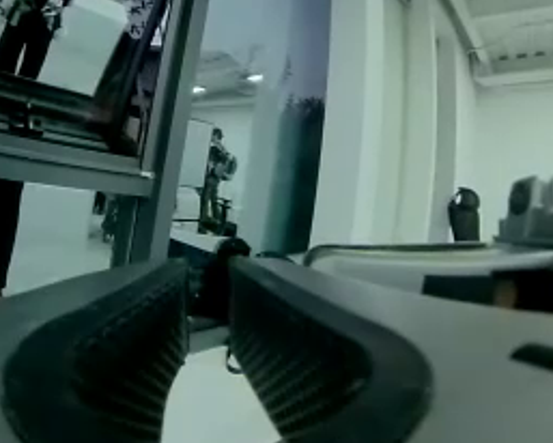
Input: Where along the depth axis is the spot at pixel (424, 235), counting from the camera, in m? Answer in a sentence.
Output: In camera coordinates, the spot at pixel (424, 235) has a depth of 2.239 m.
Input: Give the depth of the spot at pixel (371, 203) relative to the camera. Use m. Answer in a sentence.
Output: The distance from the camera to the spot at pixel (371, 203) is 1.548 m.
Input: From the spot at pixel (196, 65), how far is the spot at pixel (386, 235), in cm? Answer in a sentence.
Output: Measured in 3D, the distance from the spot at pixel (196, 65) to the spot at pixel (386, 235) is 174.2 cm.
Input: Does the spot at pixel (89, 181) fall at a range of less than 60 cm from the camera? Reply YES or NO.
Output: NO.
